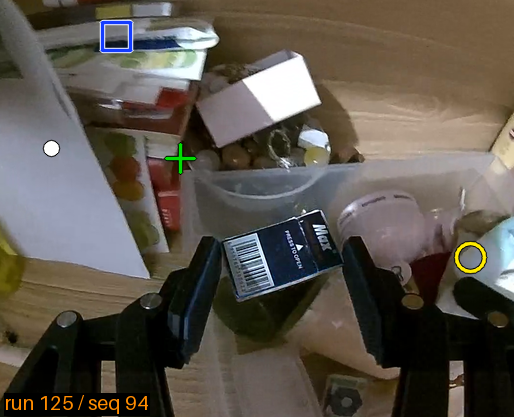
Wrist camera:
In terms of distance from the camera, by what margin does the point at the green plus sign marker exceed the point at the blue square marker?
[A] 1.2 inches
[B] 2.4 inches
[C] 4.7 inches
B
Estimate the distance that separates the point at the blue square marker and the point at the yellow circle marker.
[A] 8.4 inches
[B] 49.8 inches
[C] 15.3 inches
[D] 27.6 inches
A
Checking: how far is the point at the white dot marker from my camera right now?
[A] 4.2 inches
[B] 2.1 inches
A
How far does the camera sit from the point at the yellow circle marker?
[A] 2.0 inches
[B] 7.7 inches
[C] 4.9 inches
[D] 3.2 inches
C
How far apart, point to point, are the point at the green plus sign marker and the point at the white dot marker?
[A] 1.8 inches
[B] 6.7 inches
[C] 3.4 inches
C
